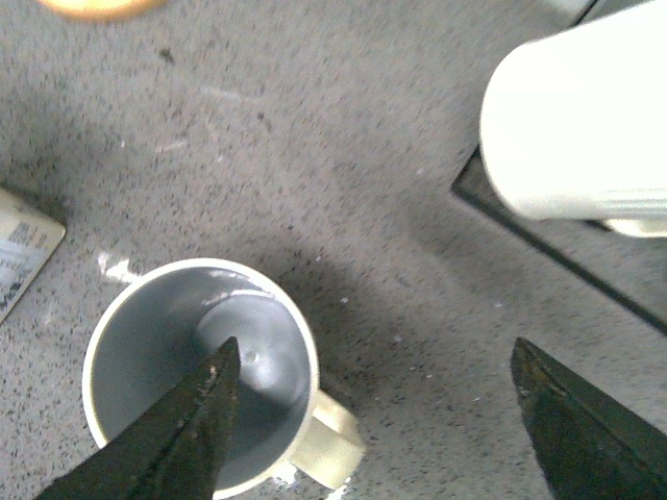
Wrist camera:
Between pixel (123, 404) and pixel (23, 90), the object deeper in the scene is pixel (23, 90).
The estimated distance from pixel (123, 404) to pixel (244, 198) is 140 millimetres.
The camera is separated from pixel (303, 221) by 255 millimetres.
The Euclidean distance from pixel (23, 90) to pixel (58, 178) measures 69 millimetres.
Going straight from pixel (50, 82) to pixel (574, 238) covers 349 millimetres.
From the viewpoint of this photo, pixel (50, 82) is 270 millimetres away.
